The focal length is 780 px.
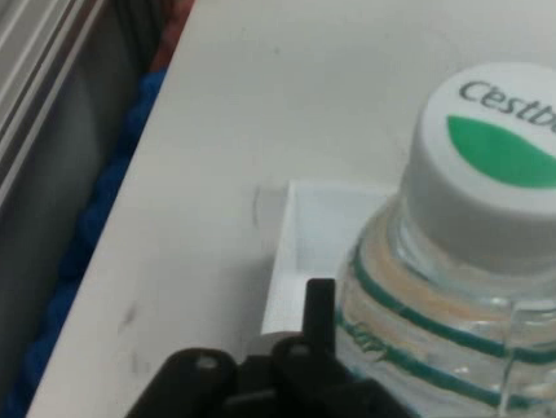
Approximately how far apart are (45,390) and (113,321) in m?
0.057

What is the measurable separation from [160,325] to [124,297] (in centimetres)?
3.5

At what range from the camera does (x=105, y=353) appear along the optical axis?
1.664ft

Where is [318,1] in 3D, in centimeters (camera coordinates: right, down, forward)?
(3.7, -18.6, 69.5)

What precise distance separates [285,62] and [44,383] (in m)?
0.316

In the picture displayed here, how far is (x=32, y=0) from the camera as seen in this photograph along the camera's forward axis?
712 mm

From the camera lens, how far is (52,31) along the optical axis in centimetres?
69.5

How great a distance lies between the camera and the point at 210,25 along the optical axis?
0.688 metres

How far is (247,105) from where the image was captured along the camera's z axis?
627 millimetres

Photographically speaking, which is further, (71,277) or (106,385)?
(71,277)

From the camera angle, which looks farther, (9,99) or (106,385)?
(9,99)

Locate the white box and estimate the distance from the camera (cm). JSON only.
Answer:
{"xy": [312, 254], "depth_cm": 53.3}

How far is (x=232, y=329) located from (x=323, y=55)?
0.263m

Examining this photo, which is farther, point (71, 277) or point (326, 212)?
point (71, 277)

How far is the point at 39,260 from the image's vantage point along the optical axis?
765 millimetres

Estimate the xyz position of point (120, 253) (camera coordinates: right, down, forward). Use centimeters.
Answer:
(-10.9, 3.0, 55.2)

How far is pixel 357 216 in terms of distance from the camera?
500 mm

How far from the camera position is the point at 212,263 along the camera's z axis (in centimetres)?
54.2

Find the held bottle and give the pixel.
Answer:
[498, 293]
